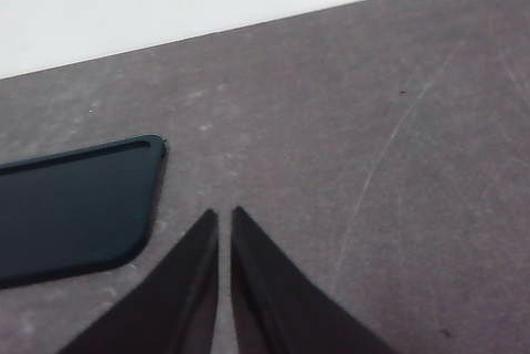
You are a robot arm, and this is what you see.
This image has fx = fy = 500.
how far from the black tray at pixel (16, 224) are the gripper tips right now
(A) 335 mm (B) 115 mm (C) 164 mm (D) 234 mm

A

